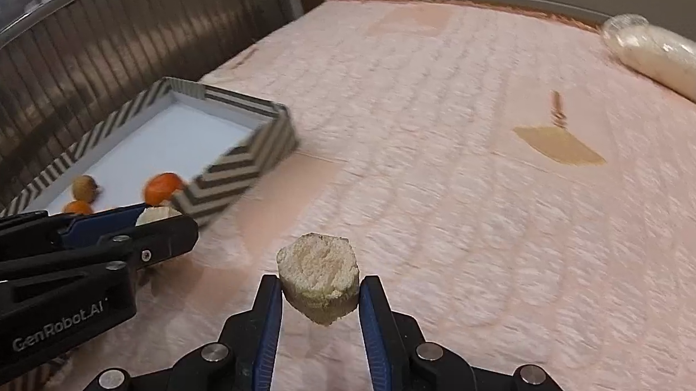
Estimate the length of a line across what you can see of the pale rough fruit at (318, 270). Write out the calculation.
Physical size: about 3.4 cm
Endpoints: (309, 233), (331, 322)
Apparent size = sqrt((331 - 309)^2 + (322 - 233)^2) = 92 px
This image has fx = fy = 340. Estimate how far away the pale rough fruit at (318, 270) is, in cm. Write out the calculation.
Distance from the camera = focal length * physical size / apparent size = 340 * 3.4 / 92 = 12.6 cm
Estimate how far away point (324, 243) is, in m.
0.127
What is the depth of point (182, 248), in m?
0.161
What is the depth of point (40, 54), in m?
0.340
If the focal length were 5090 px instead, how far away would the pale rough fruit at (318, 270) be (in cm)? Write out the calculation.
Distance from the camera = focal length * physical size / apparent size = 5090 * 3.4 / 92 = 188.1 cm
